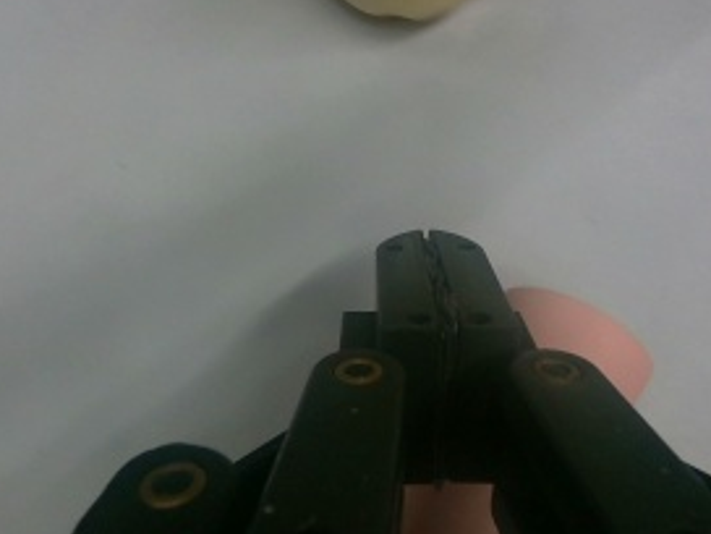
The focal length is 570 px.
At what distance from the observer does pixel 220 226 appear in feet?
0.431

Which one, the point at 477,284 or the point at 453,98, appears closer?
the point at 477,284

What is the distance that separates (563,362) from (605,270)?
0.063 meters

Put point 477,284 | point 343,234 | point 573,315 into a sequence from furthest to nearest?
point 343,234
point 573,315
point 477,284

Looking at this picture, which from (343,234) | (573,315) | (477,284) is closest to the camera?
(477,284)

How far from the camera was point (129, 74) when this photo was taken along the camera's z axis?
0.144 m

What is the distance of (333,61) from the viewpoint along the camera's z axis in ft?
0.478

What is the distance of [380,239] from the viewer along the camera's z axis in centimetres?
13.1

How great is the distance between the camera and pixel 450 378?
7.8 centimetres

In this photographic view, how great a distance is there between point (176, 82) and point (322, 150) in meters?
0.042

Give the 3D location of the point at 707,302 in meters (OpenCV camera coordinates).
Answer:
(0.080, 0.008, 0.126)

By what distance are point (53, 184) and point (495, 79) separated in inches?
4.37

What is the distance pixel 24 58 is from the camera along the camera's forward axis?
146 millimetres

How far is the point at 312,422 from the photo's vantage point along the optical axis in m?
0.063

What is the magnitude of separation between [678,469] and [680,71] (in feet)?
0.415

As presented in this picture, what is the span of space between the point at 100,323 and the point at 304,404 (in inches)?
3.00

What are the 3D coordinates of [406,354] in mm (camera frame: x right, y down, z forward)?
(7, 12, 78)

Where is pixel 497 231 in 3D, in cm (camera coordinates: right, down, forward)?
(3.3, -0.8, 13.1)

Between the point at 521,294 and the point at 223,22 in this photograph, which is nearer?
the point at 521,294

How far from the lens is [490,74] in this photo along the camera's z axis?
5.70 inches

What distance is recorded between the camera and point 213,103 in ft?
0.465

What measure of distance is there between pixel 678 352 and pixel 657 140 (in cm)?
5.3

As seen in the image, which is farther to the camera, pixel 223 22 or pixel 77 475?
pixel 223 22
